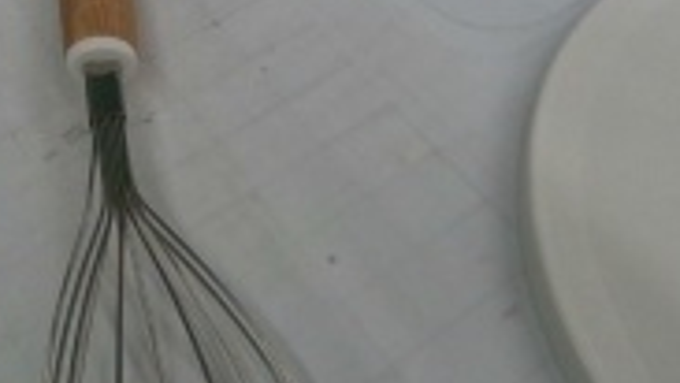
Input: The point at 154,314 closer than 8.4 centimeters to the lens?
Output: Nope.
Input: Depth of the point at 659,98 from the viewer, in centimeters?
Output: Depth: 21.9 centimeters.
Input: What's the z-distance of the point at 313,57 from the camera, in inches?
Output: Looks like 9.6 inches.
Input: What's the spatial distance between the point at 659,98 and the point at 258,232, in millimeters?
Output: It's about 111 millimeters.
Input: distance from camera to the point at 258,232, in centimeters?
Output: I'd say 21.4 centimeters.
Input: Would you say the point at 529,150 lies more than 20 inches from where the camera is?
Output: Nope.
